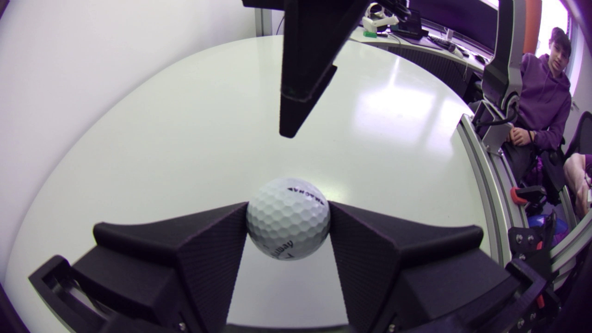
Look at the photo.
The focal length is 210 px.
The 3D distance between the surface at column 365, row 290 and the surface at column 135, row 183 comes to 32.6 centimetres.
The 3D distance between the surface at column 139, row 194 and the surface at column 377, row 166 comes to 34.8 centimetres.
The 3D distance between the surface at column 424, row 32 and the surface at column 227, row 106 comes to 156.4 centimetres.
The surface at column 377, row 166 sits 28.2 centimetres from the camera.
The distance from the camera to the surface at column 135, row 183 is 25.9 centimetres.
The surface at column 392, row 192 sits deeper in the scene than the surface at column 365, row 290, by 18.1 centimetres.
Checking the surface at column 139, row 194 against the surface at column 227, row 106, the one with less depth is the surface at column 139, row 194.
